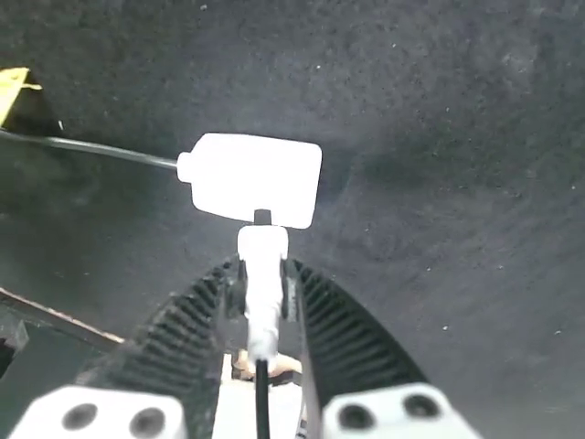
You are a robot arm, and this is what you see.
Query: Which has the lower depth value, the white socket at (x=253, y=181) or pixel (x=324, y=227)?
Result: the white socket at (x=253, y=181)
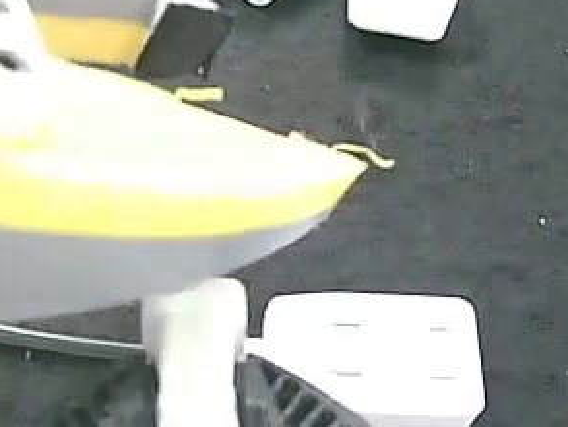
Query: Which has the lower depth value, pixel (x=117, y=404) or pixel (x=510, y=181)?
Result: pixel (x=117, y=404)
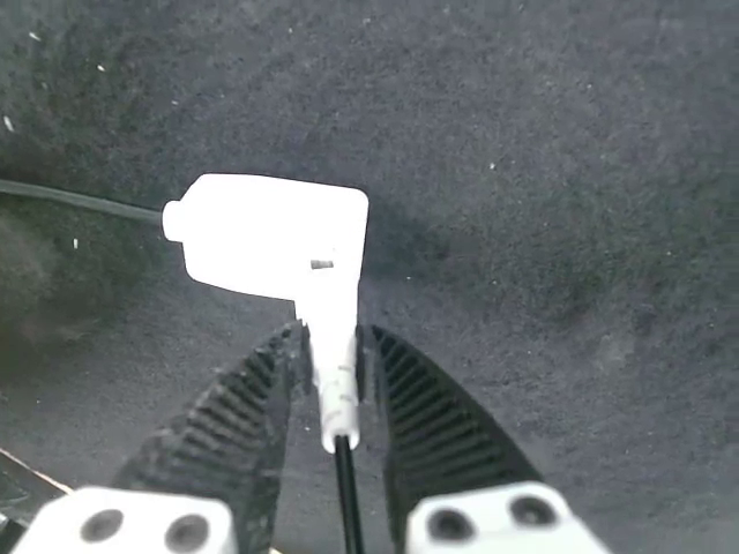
Query: Which has the lower depth value, pixel (x=119, y=358) or pixel (x=486, y=165)?
Result: pixel (x=486, y=165)
